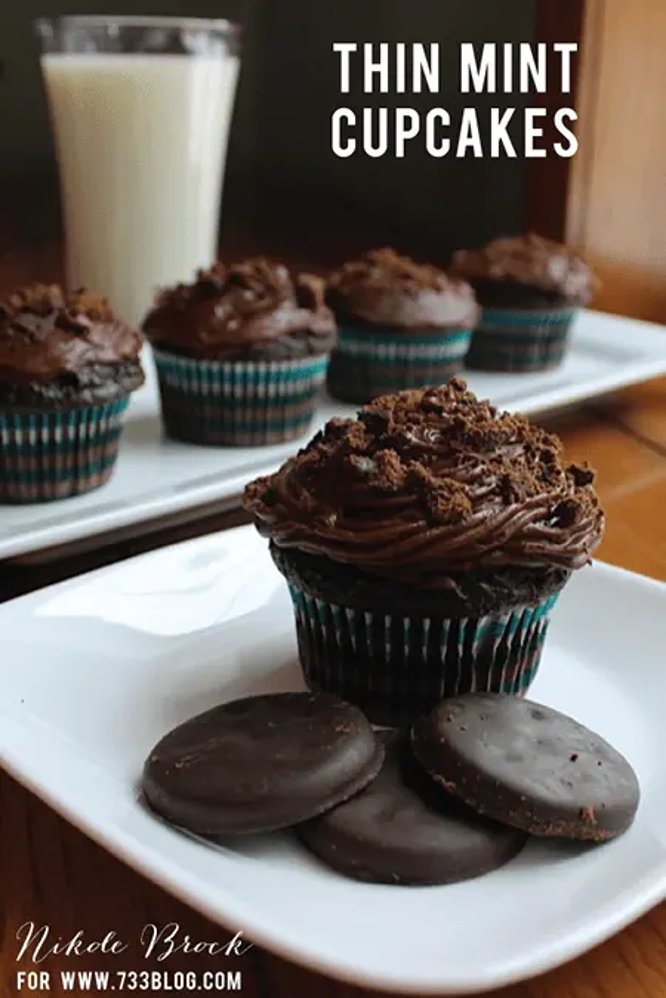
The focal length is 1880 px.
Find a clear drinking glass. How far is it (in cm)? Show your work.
Location: (139, 147)
Edge pixels: (136, 321), (139, 19)
Span in pixels = sqrt((139 - 136)^2 + (321 - 19)^2) = 302 px
Physical span: about 11.9 cm
Depth = focal length * physical span / span in pixels = 1880 * 11.9 / 302 = 74.1 cm
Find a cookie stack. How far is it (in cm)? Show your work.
Location: (392, 782)
Edge pixels: (144, 774), (637, 791)
Span in pixels = sqrt((637 - 144)^2 + (791 - 774)^2) = 493 px
Physical span: about 9.6 cm
Depth = focal length * physical span / span in pixels = 1880 * 9.6 / 493 = 36.6 cm
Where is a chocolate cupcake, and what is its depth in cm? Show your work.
Location: (425, 547)
Edge pixels: (301, 660), (549, 435)
Span in pixels = sqrt((549 - 301)^2 + (660 - 435)^2) = 335 px
Physical span: about 7.5 cm
Depth = focal length * physical span / span in pixels = 1880 * 7.5 / 335 = 42.1 cm
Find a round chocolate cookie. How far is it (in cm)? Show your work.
Location: (262, 765)
Edge pixels: (144, 788), (375, 738)
Span in pixels = sqrt((375 - 144)^2 + (788 - 738)^2) = 236 px
Physical span: about 4.7 cm
Depth = focal length * physical span / span in pixels = 1880 * 4.7 / 236 = 37.4 cm
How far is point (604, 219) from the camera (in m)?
0.90
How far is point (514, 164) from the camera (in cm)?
93.9
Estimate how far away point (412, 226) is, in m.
1.01
